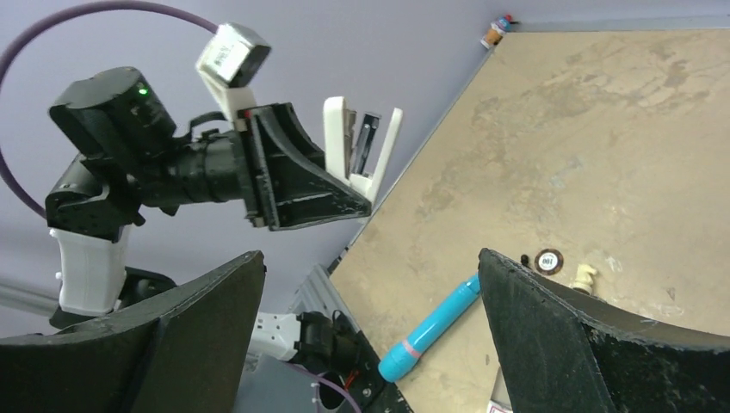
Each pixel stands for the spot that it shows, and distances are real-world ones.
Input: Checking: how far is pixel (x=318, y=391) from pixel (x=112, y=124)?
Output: 23.9 inches.
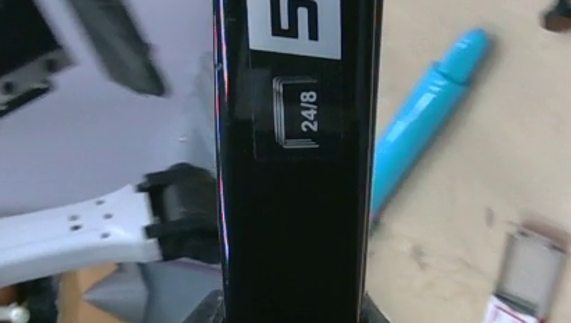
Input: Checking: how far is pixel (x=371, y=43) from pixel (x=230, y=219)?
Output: 1.4 inches.
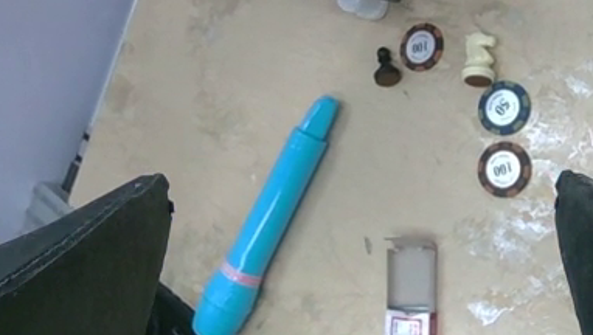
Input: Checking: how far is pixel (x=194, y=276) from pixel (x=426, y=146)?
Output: 11.2 inches.
